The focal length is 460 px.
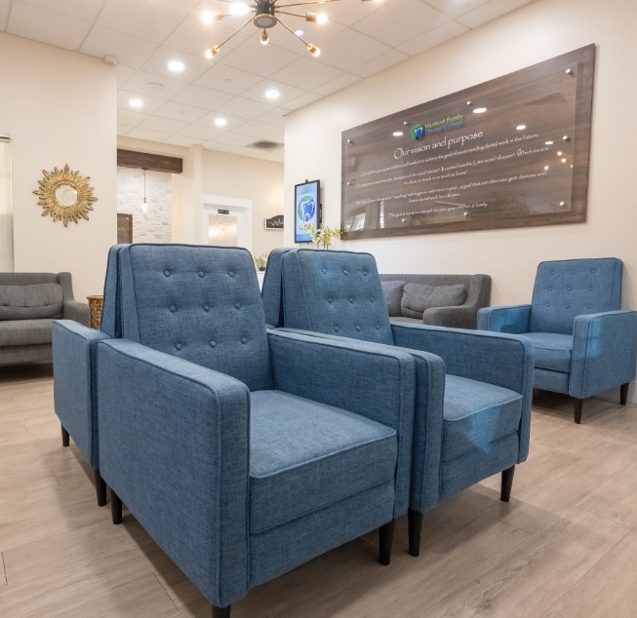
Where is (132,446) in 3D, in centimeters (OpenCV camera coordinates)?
(-53, 39, 130)

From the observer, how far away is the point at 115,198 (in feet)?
16.3

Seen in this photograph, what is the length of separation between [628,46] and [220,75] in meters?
3.79

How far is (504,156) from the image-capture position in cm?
379

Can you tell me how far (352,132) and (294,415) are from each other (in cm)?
452

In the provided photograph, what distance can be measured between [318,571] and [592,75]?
11.9ft

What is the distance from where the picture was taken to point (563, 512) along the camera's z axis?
1.69 metres

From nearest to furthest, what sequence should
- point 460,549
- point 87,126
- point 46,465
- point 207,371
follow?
point 207,371
point 460,549
point 46,465
point 87,126

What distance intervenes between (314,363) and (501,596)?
0.86m

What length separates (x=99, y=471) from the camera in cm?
164

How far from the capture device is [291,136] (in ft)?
20.2

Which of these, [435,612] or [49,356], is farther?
[49,356]

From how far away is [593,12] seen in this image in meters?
3.23

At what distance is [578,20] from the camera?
10.9 feet

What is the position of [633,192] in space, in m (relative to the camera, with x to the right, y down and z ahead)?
(2.11, -0.78, 3.06)

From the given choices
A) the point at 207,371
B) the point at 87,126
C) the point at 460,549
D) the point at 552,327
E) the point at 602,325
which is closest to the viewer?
the point at 207,371

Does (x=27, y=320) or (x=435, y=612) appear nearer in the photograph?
(x=435, y=612)

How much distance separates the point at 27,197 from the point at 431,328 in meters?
4.27

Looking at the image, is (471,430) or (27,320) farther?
(27,320)

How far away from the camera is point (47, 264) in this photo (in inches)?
180

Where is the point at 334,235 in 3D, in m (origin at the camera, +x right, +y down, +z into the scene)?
(0.19, -0.88, 5.45)

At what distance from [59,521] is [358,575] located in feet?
3.43

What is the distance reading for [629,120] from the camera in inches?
121
